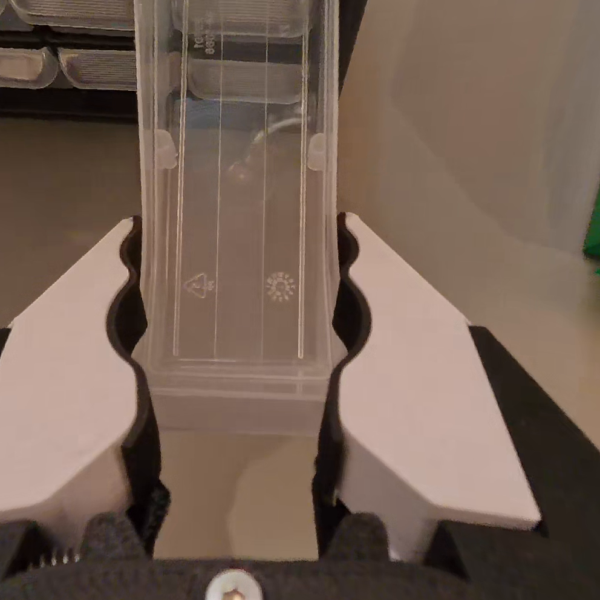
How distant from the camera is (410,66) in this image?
276mm

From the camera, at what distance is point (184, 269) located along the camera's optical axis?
14.2cm

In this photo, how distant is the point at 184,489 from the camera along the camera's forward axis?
0.250 metres

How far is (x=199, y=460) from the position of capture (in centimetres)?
25.2

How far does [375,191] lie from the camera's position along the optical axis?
0.269 meters

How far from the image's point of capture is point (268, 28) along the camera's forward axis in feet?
0.456

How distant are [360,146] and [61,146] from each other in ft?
0.558

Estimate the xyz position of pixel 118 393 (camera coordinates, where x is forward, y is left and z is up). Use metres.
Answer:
(0.075, 0.029, -0.014)

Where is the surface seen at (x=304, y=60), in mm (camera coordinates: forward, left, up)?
(141, 0, 72)

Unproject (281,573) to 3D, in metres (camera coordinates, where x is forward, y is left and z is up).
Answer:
(0.055, 0.003, -0.029)

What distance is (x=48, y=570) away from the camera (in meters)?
0.051

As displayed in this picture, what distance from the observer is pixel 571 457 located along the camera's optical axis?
7.6cm

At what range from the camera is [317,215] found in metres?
0.136
